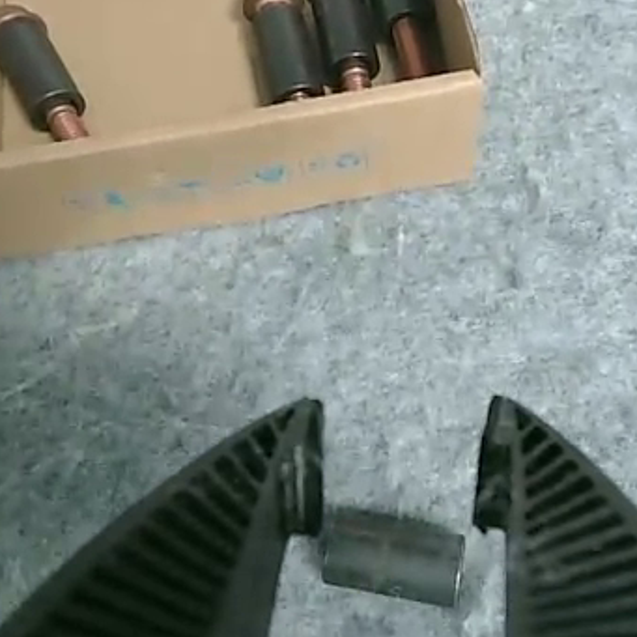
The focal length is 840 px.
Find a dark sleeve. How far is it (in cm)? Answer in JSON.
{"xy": [396, 555], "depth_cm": 20.7}
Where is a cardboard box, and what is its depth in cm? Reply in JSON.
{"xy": [191, 182], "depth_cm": 23.6}
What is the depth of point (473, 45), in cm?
22.6
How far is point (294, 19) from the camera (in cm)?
27.3
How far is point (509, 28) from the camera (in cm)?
28.9
